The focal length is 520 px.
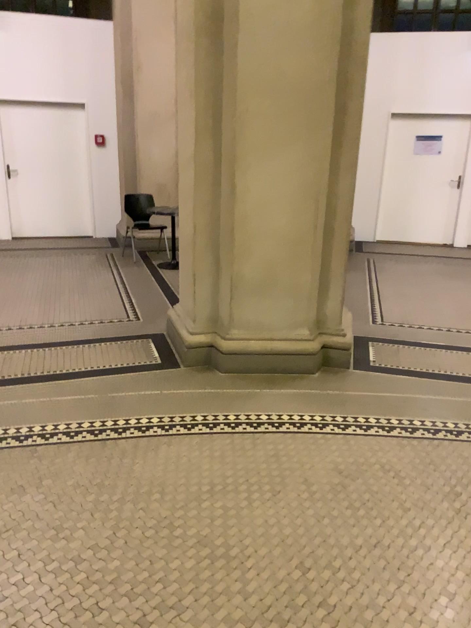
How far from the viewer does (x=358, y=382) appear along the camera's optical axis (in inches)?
137

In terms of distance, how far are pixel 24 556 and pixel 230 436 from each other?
3.84ft

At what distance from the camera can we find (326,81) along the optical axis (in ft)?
10.2

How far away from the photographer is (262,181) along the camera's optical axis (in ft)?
10.7

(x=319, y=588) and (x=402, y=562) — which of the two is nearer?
(x=319, y=588)

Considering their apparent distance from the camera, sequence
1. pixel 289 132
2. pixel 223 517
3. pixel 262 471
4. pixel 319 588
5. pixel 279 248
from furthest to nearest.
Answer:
pixel 279 248
pixel 289 132
pixel 262 471
pixel 223 517
pixel 319 588

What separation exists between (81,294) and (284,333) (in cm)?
229

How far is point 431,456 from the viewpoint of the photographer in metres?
2.64

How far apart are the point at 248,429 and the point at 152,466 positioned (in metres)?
0.60

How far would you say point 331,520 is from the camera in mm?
2166

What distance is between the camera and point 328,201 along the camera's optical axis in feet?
11.0

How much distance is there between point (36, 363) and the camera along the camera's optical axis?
358 cm

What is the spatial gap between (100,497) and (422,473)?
1510mm

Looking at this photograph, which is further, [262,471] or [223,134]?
[223,134]

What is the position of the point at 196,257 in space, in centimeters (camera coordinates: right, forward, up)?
(-27, 362, 35)

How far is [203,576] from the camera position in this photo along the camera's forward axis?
1863 millimetres

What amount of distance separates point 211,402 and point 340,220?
4.78 feet

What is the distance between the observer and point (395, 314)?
16.0ft

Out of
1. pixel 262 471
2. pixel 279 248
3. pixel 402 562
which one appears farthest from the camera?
pixel 279 248

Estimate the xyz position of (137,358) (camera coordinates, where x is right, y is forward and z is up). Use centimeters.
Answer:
(-70, 371, -37)

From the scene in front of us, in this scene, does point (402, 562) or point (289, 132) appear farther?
point (289, 132)

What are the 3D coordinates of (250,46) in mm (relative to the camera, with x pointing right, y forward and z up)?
(92, 3023, 1520)

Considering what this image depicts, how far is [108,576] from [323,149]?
2.60 meters
